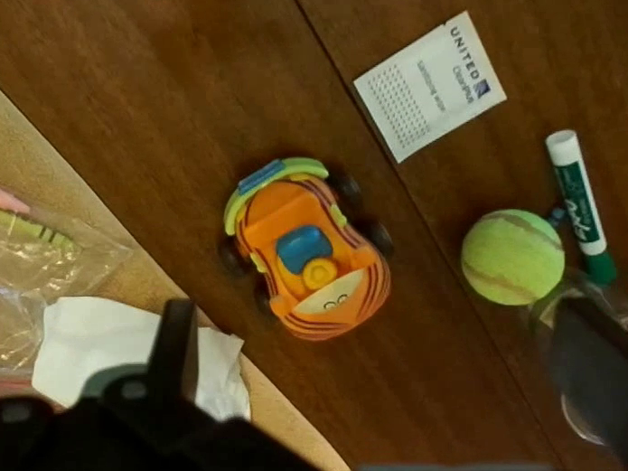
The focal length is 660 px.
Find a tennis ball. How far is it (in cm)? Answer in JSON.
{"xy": [511, 256], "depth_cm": 41.6}
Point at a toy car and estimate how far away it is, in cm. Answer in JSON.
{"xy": [313, 259], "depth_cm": 40.7}
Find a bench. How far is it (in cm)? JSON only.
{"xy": [78, 22], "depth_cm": 38.9}
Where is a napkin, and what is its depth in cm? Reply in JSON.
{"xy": [100, 341], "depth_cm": 42.5}
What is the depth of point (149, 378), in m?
0.12
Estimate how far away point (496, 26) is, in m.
0.41
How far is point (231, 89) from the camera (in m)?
0.41
